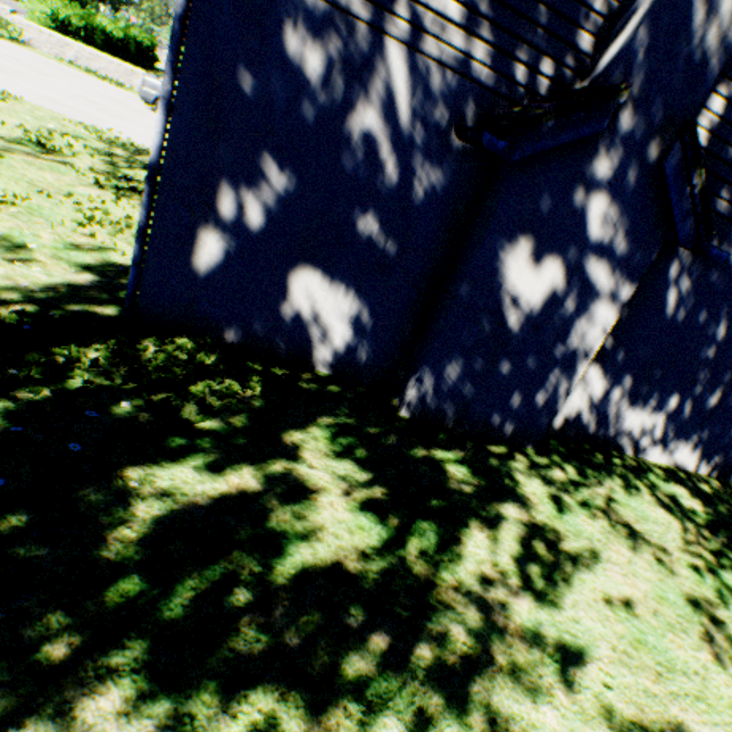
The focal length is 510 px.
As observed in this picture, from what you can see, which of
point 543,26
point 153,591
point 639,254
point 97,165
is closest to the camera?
point 153,591

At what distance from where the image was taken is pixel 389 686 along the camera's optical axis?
9.78ft

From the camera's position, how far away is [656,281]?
6.37 meters

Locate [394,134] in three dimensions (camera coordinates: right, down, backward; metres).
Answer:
(0.32, -2.32, -5.28)

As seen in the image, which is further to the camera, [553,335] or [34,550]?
[553,335]

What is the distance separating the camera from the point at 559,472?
248 inches

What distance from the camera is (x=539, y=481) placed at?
232 inches

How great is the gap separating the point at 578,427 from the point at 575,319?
2.26 m

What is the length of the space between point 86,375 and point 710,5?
21.2 ft

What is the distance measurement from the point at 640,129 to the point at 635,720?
5.17 metres

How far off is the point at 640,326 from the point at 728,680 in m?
4.27

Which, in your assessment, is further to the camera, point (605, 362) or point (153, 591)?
point (605, 362)

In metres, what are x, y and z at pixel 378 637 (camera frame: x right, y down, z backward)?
(0.09, 1.80, -3.26)

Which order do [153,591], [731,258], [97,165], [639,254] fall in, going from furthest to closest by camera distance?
1. [97,165]
2. [731,258]
3. [639,254]
4. [153,591]

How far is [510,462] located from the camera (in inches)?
239

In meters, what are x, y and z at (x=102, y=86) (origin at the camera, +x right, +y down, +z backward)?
(-9.76, -10.40, -20.83)

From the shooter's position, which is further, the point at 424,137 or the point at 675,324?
the point at 675,324

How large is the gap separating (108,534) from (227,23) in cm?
431

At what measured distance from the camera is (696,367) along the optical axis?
279 inches

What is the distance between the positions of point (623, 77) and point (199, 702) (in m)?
5.86

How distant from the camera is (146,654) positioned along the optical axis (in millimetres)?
2729

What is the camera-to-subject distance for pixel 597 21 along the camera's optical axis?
5.00 meters

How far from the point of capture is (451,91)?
515 centimetres
